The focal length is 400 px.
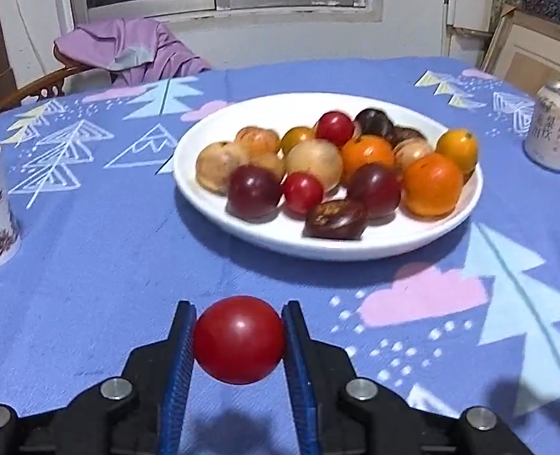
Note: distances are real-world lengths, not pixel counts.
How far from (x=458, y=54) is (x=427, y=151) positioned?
1.433m

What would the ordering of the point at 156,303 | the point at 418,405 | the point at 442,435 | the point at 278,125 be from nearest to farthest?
the point at 442,435, the point at 418,405, the point at 156,303, the point at 278,125

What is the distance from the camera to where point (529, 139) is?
38.8 cm

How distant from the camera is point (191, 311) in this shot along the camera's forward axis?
11.3cm

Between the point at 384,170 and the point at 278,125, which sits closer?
the point at 384,170

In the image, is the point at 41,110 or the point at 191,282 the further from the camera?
the point at 41,110

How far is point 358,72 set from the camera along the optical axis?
0.579 m

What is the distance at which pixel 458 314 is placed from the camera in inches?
9.04

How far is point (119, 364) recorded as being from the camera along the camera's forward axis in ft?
0.654

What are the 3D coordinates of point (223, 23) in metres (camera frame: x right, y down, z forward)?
(-0.181, -0.706, 1.246)

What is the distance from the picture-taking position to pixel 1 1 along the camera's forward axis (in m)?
0.960

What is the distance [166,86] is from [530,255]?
0.495 metres

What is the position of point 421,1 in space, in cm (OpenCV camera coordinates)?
(56.7, -85.1, 129.0)

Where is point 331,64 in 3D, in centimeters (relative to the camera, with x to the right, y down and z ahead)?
(8.7, -25.9, 60.0)

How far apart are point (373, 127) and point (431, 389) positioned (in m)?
0.230

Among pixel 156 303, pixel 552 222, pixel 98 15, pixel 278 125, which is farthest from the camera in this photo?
pixel 98 15

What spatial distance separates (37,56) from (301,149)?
4.329 feet

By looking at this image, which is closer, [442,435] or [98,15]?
[442,435]

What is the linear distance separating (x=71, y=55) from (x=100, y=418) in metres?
1.150

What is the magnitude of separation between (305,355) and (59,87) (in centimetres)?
117.0

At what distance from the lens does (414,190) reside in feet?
0.906

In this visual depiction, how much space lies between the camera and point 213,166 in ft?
0.965

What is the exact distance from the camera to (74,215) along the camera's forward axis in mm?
307
